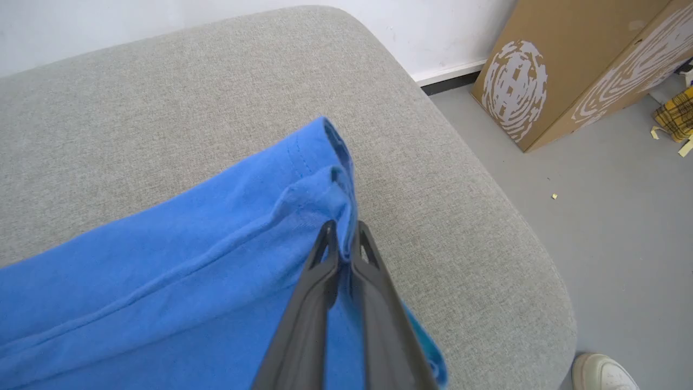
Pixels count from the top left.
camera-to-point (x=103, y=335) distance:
13.0 cm
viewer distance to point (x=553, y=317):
18.3 cm
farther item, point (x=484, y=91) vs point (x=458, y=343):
point (x=484, y=91)
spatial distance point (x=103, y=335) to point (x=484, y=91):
83.6 cm
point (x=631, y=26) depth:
39.4 cm
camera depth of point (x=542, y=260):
20.2 cm
